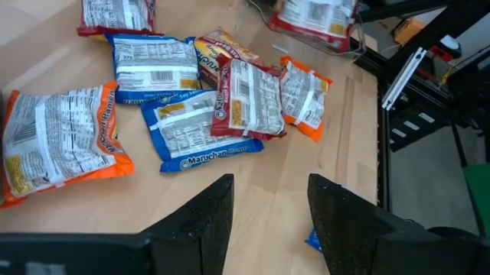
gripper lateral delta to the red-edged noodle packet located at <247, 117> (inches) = left 0.4
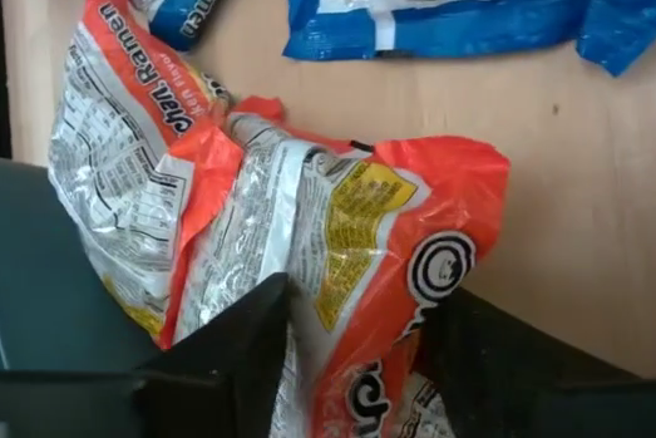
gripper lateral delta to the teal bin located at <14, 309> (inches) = left 4.8
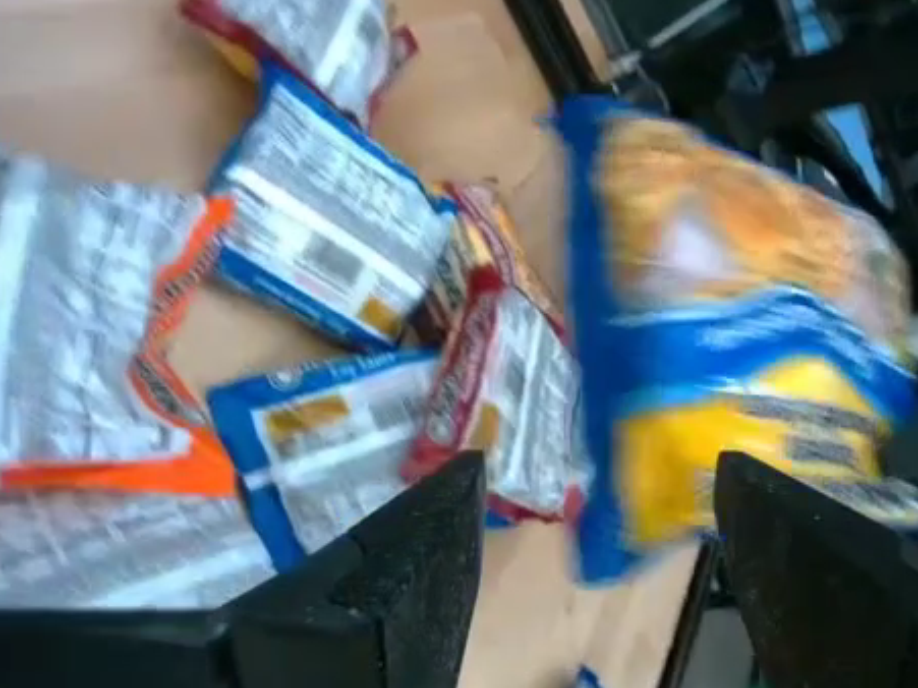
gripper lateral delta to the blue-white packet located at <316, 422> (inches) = left 4.6
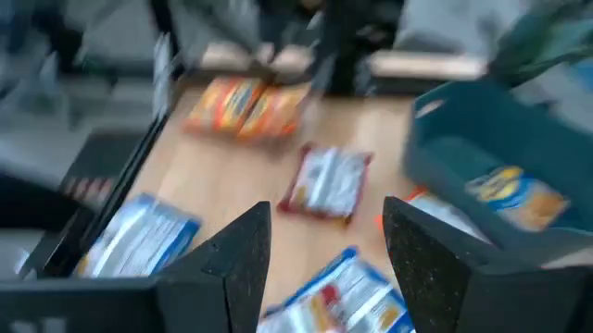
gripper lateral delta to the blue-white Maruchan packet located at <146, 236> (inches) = left 7.7
